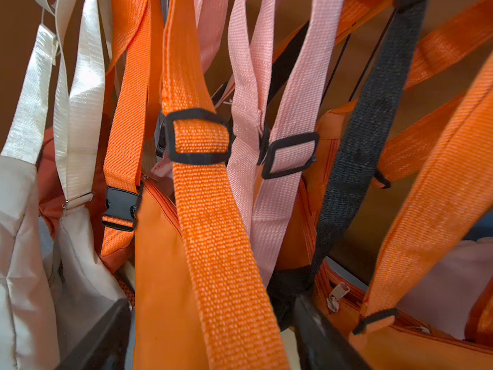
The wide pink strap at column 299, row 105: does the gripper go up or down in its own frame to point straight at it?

up

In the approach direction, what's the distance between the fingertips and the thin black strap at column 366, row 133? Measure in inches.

3.0

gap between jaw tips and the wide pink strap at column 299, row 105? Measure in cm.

11.7

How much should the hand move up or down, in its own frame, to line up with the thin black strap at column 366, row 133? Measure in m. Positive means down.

-0.044

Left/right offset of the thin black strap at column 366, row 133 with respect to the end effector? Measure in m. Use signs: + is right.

0.091

